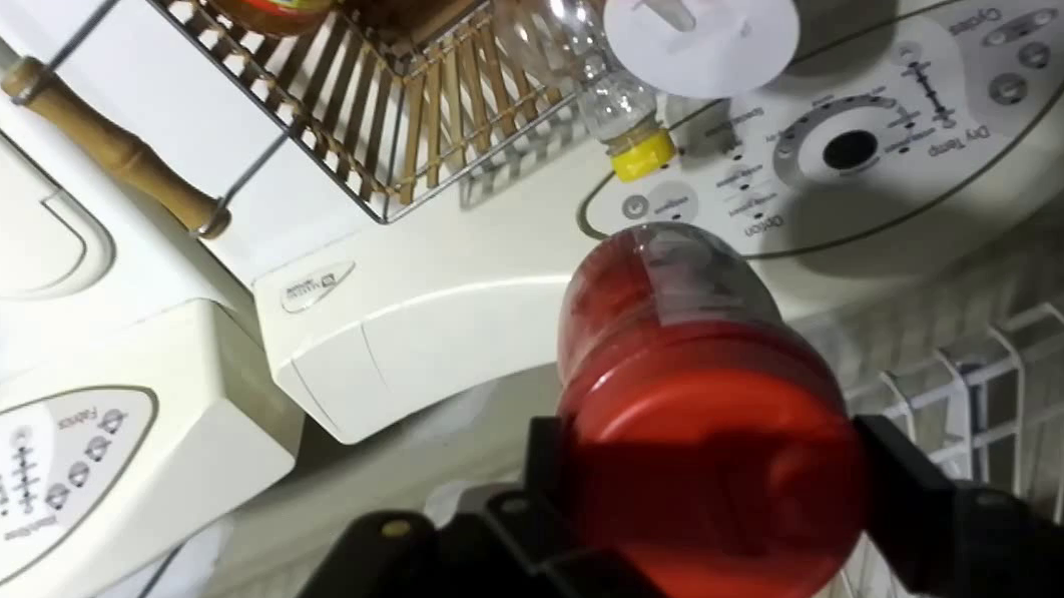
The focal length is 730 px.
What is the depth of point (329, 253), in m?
0.555
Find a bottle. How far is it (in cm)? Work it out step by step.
Pixel: (714, 484)
Edge pixels: (562, 420), (848, 417)
Apparent size = √((848 - 562)² + (420 - 417)²) = 286 px
Physical size ≈ 5.8 cm
Distance = focal length · physical size / apparent size = 730 · 5.8 / 286 = 14.8 cm
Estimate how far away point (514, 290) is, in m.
0.520
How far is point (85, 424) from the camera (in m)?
0.554
